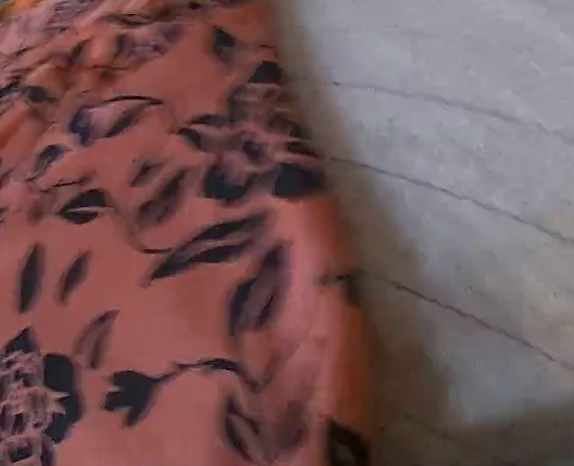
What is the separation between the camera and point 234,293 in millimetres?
129

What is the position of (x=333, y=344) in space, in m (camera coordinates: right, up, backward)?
(0.011, -0.026, -0.110)

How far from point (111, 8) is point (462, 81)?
24.1 cm

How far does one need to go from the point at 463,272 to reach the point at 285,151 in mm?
65

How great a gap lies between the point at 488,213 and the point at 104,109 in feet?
0.544

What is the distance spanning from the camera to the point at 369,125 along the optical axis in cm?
14.3

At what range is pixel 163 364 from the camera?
0.412ft

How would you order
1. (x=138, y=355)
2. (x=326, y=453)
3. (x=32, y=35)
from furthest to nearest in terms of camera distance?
1. (x=32, y=35)
2. (x=138, y=355)
3. (x=326, y=453)

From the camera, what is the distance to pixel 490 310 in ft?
0.347

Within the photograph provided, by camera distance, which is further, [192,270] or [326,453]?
[192,270]

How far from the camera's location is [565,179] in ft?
0.363

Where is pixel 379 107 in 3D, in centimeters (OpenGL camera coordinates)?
(2.8, 4.1, -14.5)

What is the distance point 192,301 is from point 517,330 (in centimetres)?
8.7

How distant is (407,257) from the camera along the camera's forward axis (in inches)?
4.76

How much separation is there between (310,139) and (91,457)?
0.388ft

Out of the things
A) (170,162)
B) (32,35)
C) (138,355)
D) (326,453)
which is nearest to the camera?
(326,453)

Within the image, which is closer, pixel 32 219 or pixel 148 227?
pixel 148 227

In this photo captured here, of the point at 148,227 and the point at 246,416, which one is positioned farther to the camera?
the point at 148,227

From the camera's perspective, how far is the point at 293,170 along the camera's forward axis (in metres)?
0.140

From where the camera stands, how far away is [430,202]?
0.124m

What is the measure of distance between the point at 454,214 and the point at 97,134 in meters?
0.148

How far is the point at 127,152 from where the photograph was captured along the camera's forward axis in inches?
6.90

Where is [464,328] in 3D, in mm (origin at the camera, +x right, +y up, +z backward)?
(43, -21, -107)
